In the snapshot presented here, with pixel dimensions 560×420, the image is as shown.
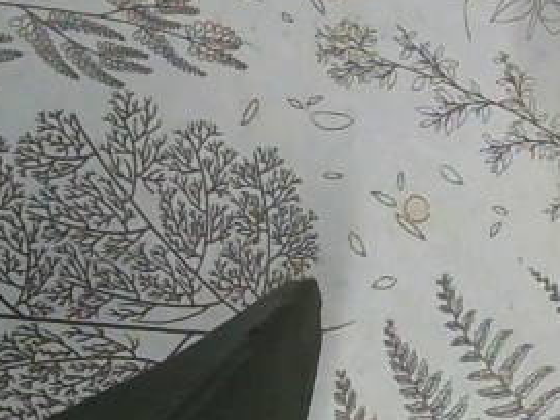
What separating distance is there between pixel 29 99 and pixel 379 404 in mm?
107

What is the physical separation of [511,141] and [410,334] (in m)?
0.062

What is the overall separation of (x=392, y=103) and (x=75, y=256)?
0.279ft

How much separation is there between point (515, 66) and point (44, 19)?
122mm

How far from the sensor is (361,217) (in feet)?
0.746

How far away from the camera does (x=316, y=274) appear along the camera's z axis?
0.729ft

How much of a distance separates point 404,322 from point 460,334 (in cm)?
1.7

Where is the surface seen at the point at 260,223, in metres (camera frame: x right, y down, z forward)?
(-0.004, 0.003, 0.219)

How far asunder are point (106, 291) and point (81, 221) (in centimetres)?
1.6

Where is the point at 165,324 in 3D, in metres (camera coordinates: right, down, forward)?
(-0.024, 0.025, 0.211)

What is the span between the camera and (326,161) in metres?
0.226

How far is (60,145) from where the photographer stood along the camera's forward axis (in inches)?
8.18

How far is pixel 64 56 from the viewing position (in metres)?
0.210

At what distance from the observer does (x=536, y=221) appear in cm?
24.3

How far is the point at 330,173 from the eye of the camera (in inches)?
8.89

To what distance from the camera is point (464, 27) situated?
24.2cm

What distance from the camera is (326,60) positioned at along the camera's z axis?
0.228 meters

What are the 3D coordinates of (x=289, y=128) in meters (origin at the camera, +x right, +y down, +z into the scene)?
(0.003, -0.020, 0.224)
